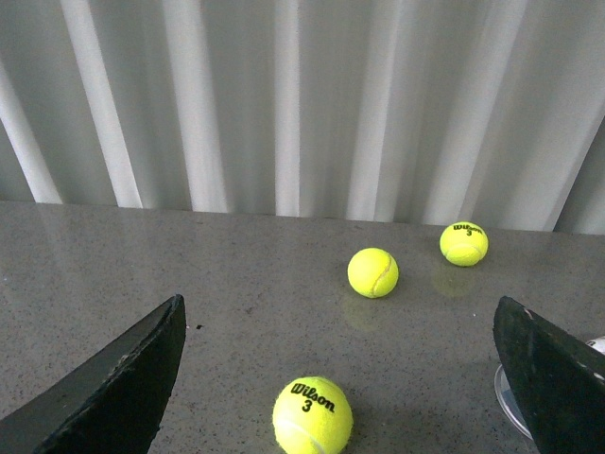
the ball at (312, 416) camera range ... 30.0 cm.
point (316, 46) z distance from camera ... 53.8 cm.
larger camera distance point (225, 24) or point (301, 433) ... Point (225, 24).
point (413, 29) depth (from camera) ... 51.5 cm.
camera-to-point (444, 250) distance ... 57.7 cm.
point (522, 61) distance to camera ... 53.8 cm.
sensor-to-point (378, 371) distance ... 40.6 cm.
